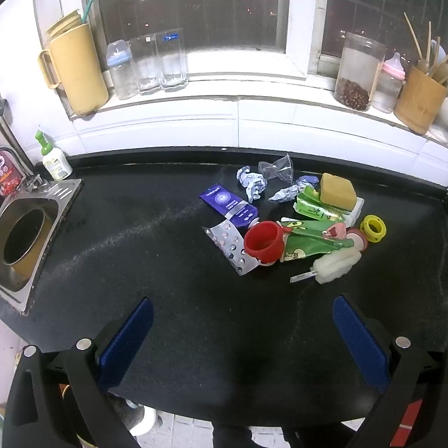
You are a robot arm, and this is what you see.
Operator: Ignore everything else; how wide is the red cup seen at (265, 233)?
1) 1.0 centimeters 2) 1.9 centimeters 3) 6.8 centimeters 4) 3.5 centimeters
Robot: 3)
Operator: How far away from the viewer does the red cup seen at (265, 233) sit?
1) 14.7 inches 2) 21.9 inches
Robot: 1)
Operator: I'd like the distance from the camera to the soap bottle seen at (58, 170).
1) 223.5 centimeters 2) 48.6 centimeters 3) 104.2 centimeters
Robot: 2)
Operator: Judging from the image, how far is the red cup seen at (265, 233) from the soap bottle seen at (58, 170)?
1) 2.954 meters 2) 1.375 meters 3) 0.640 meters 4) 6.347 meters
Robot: 3)
